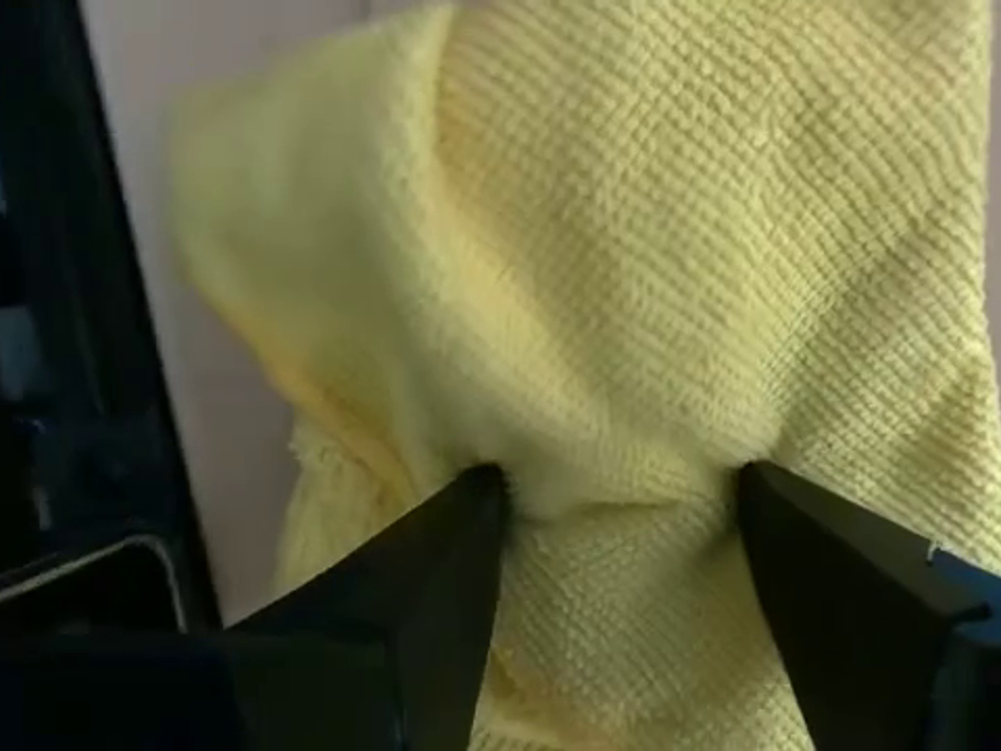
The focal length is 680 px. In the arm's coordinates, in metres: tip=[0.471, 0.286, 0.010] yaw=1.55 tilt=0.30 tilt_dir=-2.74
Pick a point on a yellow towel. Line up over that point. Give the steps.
Yellow towel: pixel (582, 228)
Going straight down, the gripper lands at: (633, 490)
Error right in the image ~ -0.006 m
Error up in the image ~ 0.039 m
Image right, in the arm's axes = (cos(yaw), sin(yaw)) = (cos(1.55), sin(1.55)) = (0.021, 1.000)
Image up, in the arm's axes = (-sin(yaw), cos(yaw)) = (-1.000, 0.021)
Move = error right * image right + error up * image up = -0.006 * (0.021, 1.000) + 0.039 * (-1.000, 0.021) = (-0.039, -0.005) m
Target = tip + move = (0.471, 0.286) + (-0.039, -0.005) = (0.432, 0.281) m
Length of the move = sqrt((-0.039)**2 + (-0.005)**2) = 0.039 m
Lined up before moving (within 0.02 m)? 0.039 >= 0.02, so no
